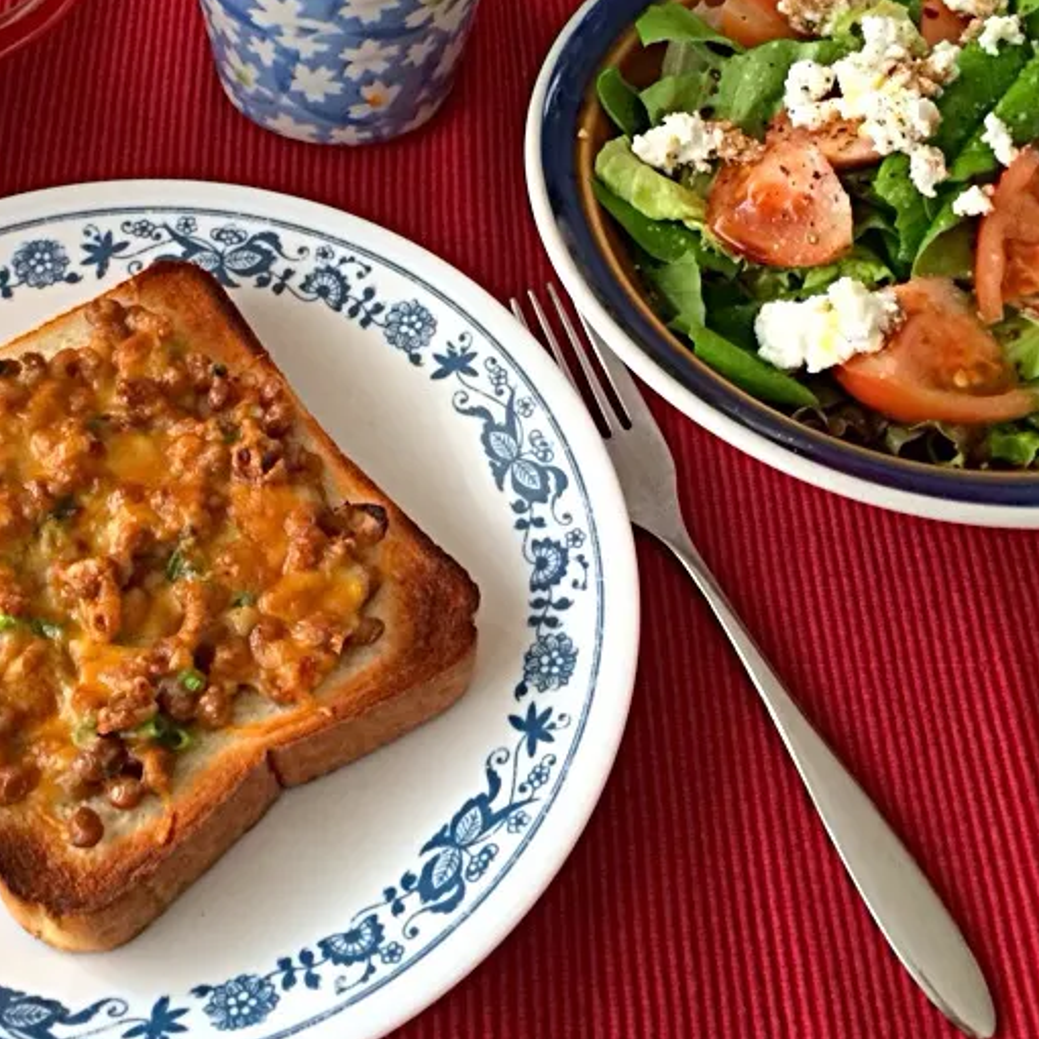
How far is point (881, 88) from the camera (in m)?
0.394
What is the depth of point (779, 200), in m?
0.390
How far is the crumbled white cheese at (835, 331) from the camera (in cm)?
37.3
